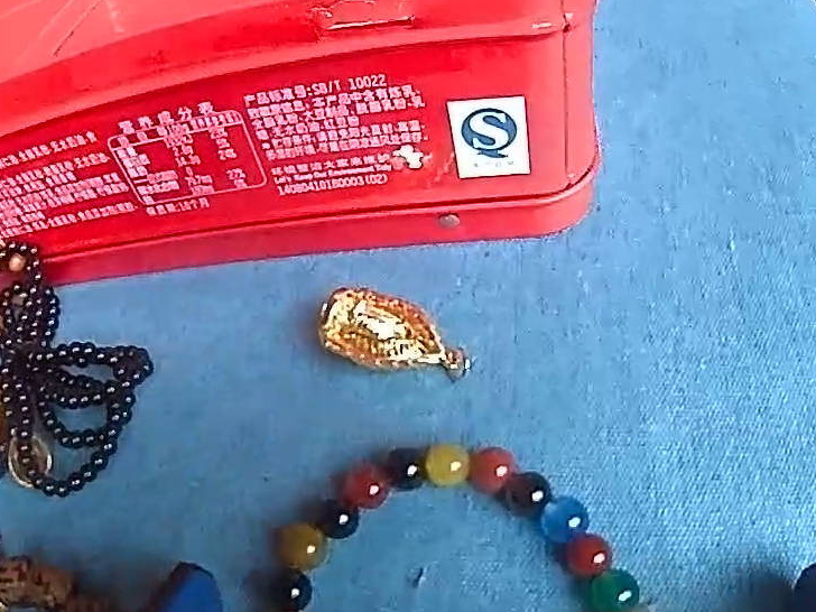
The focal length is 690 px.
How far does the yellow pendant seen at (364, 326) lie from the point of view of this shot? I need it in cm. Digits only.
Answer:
13.5
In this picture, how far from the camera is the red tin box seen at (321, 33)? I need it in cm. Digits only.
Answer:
10.8
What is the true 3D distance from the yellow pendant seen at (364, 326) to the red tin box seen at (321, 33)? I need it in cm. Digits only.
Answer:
5.8
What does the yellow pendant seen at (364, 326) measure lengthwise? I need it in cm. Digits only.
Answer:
3.2
